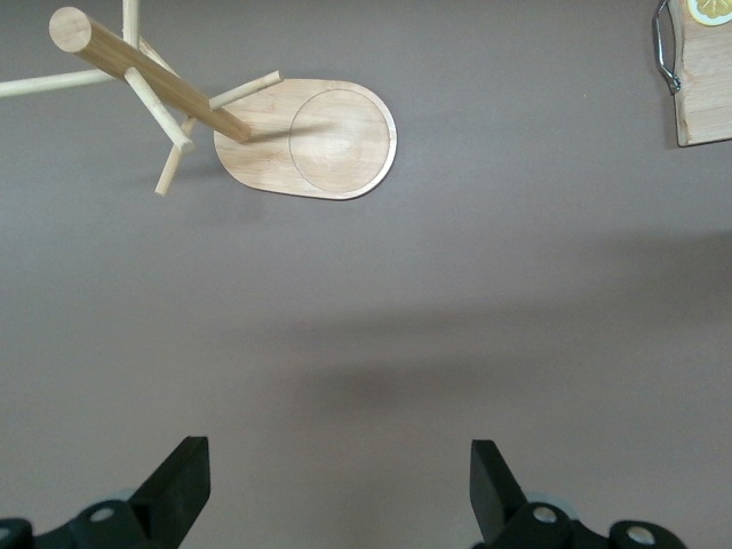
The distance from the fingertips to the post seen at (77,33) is 26cm.
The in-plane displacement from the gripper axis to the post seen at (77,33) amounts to 15cm left and 19cm up.
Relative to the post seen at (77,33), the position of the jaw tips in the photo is lower.
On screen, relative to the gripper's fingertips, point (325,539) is lower.
